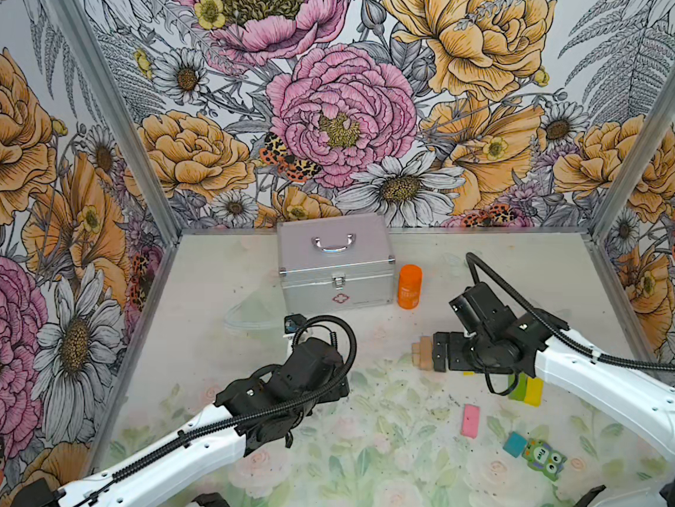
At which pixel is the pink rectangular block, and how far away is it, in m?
(470, 417), 0.905 m
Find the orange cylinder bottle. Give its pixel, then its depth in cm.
(409, 277), 102.4 cm
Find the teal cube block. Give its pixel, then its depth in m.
(513, 444), 0.869 m
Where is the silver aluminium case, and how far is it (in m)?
(340, 262), 0.964 m
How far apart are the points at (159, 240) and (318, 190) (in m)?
0.46
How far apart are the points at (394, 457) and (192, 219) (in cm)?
84.0
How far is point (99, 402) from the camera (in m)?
0.94
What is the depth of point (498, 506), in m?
0.81
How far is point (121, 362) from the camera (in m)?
1.04
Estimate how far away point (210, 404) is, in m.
0.54
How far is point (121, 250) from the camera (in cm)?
103.7
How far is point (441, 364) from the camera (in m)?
0.77
